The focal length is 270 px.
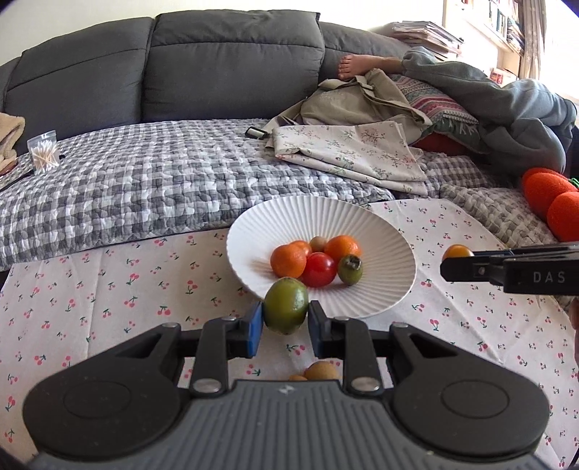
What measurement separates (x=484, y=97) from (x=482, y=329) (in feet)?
2.11

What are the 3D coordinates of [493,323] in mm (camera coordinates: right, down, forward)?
(268, 103, 260)

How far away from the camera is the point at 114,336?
218mm

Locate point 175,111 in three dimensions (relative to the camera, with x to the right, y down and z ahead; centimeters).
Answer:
(-33.7, -40.1, 70.1)

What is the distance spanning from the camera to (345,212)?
1.237ft

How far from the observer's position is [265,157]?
457mm

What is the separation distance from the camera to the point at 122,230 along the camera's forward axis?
0.32 m

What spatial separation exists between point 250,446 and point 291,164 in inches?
17.56

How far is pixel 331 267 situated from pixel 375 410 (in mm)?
236

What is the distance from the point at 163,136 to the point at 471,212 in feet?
2.30

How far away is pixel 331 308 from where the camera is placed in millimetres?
241

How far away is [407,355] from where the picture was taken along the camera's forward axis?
7.1 cm

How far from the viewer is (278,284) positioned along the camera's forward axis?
151 millimetres

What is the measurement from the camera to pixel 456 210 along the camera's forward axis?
0.44 meters

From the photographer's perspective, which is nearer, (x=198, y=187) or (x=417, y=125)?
(x=198, y=187)

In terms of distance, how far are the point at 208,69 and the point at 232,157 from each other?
1.552ft

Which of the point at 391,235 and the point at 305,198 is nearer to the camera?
the point at 391,235

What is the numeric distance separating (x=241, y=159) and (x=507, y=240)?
19.95 inches

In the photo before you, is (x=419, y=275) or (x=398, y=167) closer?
(x=419, y=275)

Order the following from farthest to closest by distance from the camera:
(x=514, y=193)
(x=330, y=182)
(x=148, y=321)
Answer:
(x=514, y=193) > (x=330, y=182) > (x=148, y=321)

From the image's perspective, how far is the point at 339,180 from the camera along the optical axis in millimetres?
451

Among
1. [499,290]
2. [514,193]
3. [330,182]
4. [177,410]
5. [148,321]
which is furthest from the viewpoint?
[514,193]

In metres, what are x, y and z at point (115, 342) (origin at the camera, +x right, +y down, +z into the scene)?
(-0.167, 0.098, 0.213)
